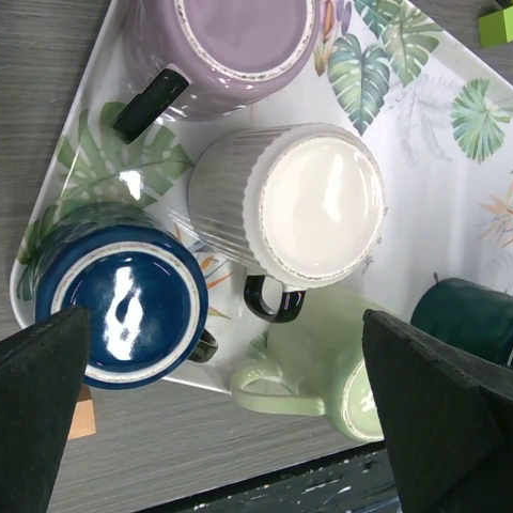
If the white mug near (284, 184) were pushed toward the left edge of the photo, would it get horizontally farther from the blue mug near (114, 267)?
A) yes
B) no

B) no

When the white mug near (284, 184) and the blue mug near (114, 267) are slid together sideways, which edge of the blue mug near (114, 267) makes contact, left or right?
A) right
B) left

A) right

